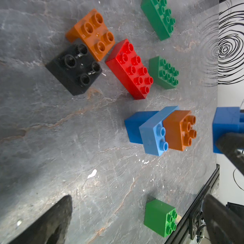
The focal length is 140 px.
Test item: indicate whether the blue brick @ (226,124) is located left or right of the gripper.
right
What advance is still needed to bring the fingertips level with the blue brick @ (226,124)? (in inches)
1.6 inches
